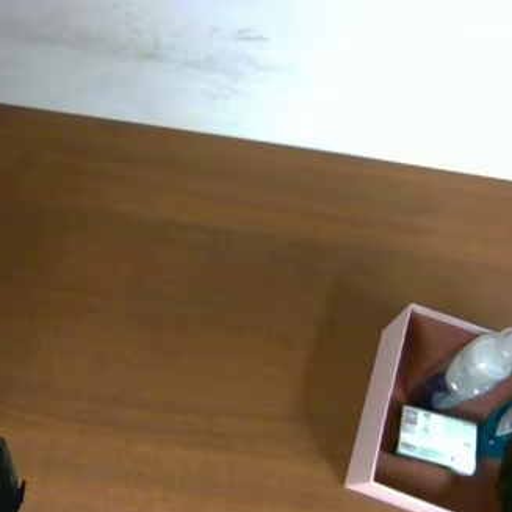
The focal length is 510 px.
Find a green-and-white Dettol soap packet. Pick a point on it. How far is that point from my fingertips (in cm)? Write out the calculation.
Where the fingertips would meet: at (261, 463), depth ≈ 9.5 cm
Green-and-white Dettol soap packet: at (436, 436), depth ≈ 55.2 cm
Ahead = object depth − fingertip depth = 55.2 − 9.5 = 45.7 cm
Right of the fingertips ≈ 18.6 cm
Down from the fingertips ≈ 13.3 cm
Total distance = √(ahead² + right² + down²) = √(45.7² + 18.6² + 13.3²) = 51.1 cm
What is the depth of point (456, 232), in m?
0.705
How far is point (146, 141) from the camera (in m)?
0.713
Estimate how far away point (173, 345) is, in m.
0.592
